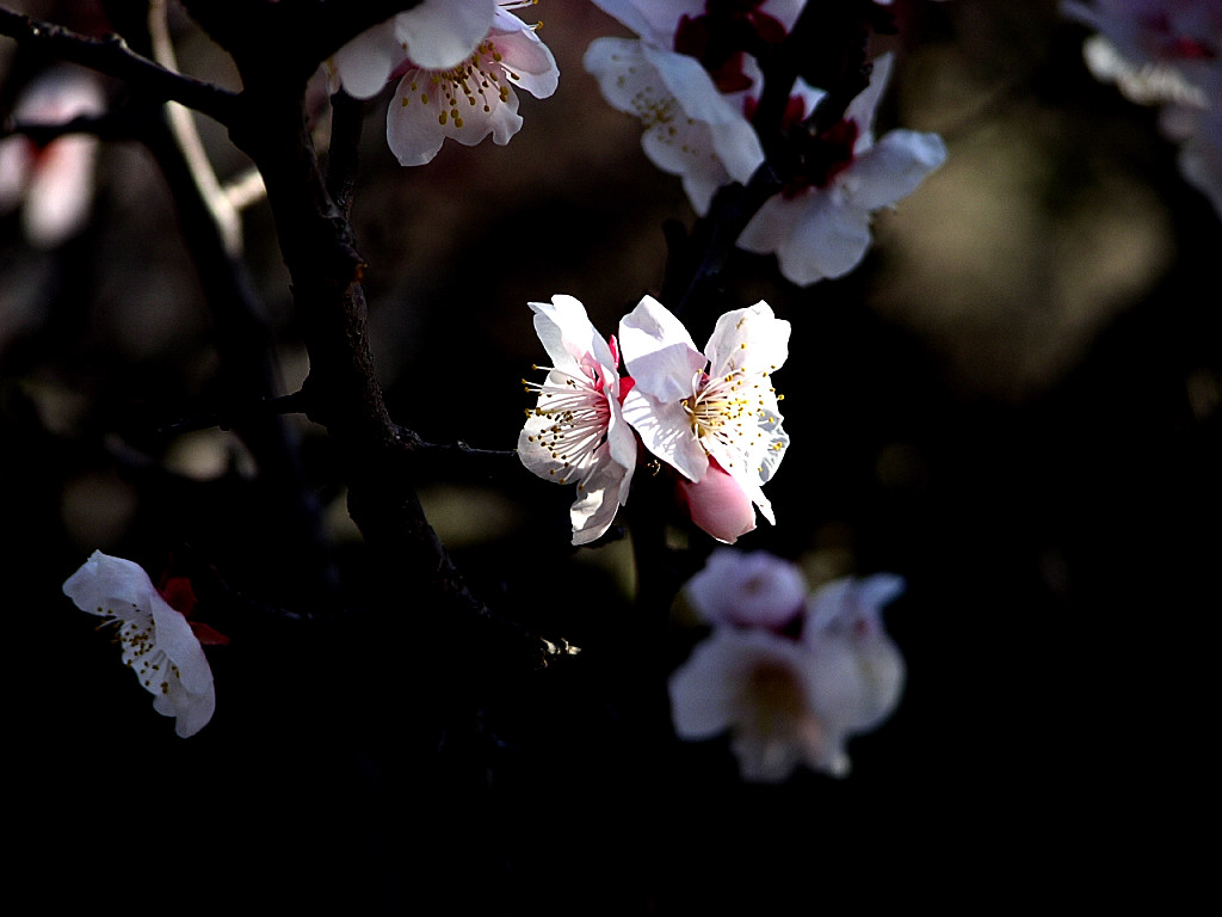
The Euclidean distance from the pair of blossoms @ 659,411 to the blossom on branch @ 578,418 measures 12 mm.
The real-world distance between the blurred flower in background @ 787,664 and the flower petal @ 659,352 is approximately 52 mm.
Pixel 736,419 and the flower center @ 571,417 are 18 mm apart.
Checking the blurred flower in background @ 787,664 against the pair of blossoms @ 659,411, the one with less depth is the pair of blossoms.
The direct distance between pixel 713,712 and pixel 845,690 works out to 19 mm.
